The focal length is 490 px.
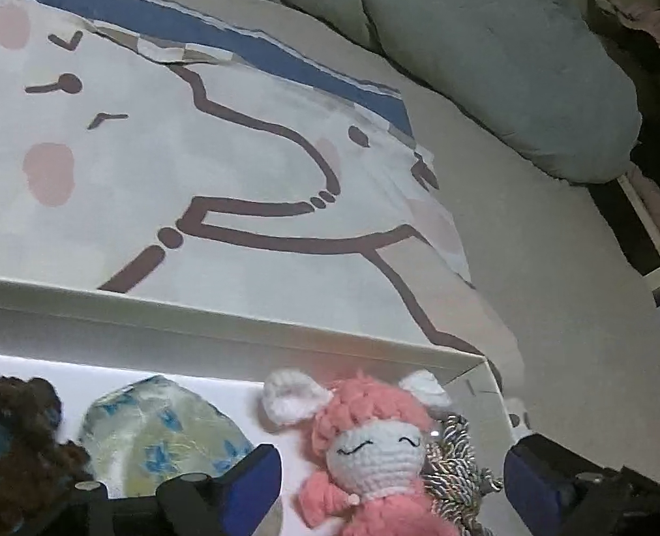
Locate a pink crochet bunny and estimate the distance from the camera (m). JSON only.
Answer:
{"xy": [375, 491], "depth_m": 0.195}

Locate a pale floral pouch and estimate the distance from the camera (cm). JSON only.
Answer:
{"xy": [160, 439], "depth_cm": 15.9}

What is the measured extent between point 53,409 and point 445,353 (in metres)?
0.204

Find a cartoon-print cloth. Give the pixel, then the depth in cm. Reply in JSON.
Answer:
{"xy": [68, 139], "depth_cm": 24.0}

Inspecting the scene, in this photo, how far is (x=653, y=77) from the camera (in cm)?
98.2

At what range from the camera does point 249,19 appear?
1.523 feet

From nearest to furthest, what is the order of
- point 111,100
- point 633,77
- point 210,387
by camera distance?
point 210,387, point 111,100, point 633,77

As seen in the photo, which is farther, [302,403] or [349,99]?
[349,99]

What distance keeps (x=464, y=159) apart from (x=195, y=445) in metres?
0.533

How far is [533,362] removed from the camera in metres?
0.444

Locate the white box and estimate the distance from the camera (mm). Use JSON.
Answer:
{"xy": [199, 315], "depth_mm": 186}

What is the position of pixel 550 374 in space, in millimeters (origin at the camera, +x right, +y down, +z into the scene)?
(224, 106, 453)

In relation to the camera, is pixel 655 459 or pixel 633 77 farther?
pixel 633 77

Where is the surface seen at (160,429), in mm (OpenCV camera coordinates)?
(-63, 56, 162)

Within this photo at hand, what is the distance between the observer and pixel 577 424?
43.9 centimetres

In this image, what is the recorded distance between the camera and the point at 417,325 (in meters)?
0.330

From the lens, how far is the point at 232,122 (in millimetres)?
330

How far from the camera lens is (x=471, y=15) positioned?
0.703 m

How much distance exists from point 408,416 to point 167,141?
0.214 m

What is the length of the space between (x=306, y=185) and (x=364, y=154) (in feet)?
0.276

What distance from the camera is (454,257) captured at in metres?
0.407
